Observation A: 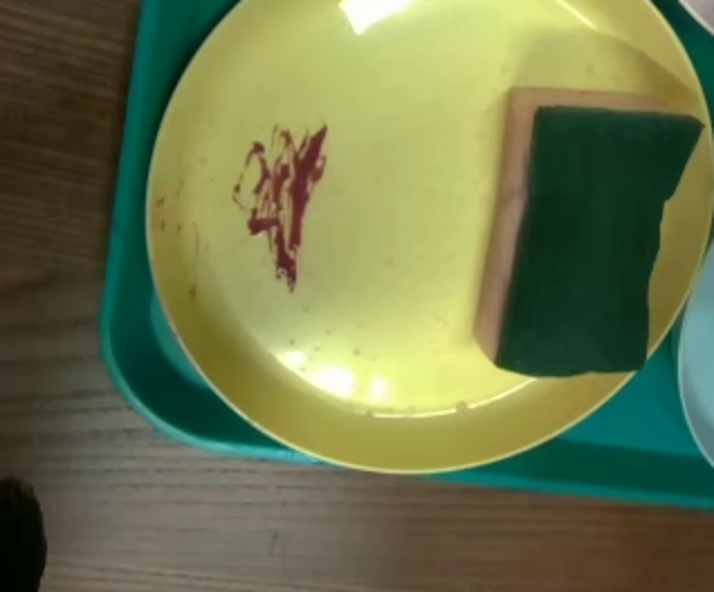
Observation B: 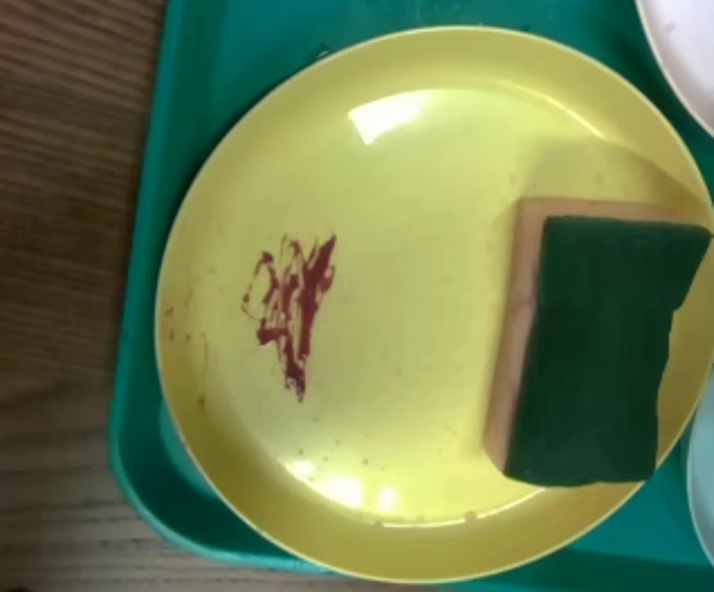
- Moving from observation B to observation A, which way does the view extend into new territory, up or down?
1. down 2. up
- 1
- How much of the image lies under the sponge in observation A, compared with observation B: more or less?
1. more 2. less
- 1
